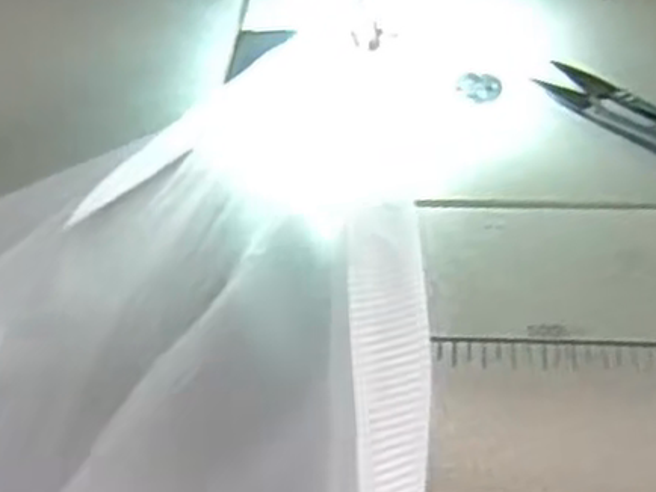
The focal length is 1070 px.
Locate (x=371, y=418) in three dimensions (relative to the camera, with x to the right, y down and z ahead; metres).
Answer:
(0.012, 0.050, 0.307)

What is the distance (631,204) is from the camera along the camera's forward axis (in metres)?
0.409

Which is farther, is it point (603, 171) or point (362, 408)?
point (603, 171)

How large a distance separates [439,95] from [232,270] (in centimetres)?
13.0

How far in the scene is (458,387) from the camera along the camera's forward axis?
0.357 m

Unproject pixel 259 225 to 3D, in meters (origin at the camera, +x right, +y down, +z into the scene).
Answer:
(-0.026, -0.008, 0.402)

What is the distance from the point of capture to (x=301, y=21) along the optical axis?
0.488m

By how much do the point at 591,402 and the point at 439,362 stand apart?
0.171ft

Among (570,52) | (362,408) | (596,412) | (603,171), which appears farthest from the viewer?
(570,52)

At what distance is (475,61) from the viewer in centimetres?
46.8

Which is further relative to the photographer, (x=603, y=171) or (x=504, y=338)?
(x=603, y=171)

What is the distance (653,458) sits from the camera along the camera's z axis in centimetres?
35.3

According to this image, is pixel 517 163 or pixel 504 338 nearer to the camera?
pixel 504 338

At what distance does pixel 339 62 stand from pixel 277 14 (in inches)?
2.10

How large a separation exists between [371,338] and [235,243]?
0.283ft

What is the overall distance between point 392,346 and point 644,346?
0.088 metres

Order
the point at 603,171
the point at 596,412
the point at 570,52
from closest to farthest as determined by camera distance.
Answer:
1. the point at 596,412
2. the point at 603,171
3. the point at 570,52

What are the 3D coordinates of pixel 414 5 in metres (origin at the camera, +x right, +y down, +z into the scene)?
(0.040, -0.110, 0.489)

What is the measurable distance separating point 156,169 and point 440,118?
0.121 meters

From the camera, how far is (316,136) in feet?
1.444

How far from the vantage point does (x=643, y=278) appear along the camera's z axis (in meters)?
0.377

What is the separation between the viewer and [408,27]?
0.479 metres

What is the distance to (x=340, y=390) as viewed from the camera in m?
0.310
